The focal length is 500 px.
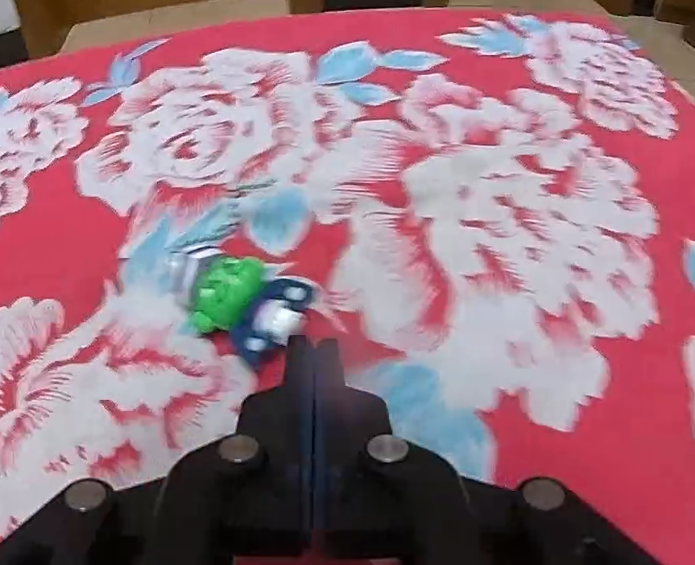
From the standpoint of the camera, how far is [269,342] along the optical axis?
144 millimetres

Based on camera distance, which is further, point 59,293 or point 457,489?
point 59,293

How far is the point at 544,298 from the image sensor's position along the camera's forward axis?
0.530ft

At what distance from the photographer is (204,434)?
130 millimetres

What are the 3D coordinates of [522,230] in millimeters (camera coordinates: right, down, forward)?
(66, -19, 179)

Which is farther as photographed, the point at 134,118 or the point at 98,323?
the point at 134,118

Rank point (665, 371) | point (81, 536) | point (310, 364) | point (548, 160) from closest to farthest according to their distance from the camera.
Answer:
point (81, 536)
point (310, 364)
point (665, 371)
point (548, 160)

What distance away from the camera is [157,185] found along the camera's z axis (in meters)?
0.186

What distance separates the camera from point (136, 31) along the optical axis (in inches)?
51.99

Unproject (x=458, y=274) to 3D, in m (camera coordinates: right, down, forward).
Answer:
(0.038, -0.002, 0.166)

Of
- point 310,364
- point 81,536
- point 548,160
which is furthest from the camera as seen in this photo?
point 548,160

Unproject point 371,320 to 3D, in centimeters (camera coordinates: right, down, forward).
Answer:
(0.8, 1.2, 15.5)

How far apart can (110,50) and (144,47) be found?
2.4 cm

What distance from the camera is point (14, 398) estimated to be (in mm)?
129

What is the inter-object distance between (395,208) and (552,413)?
0.303 ft

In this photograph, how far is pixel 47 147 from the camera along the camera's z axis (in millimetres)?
199

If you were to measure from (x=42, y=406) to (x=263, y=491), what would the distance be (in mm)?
96

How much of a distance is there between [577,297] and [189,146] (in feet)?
0.548

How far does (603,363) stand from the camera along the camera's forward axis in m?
0.147

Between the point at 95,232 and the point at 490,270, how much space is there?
0.478 ft

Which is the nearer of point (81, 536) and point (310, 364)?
point (81, 536)

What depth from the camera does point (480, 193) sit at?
18.8 centimetres

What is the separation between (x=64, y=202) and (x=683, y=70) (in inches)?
76.61
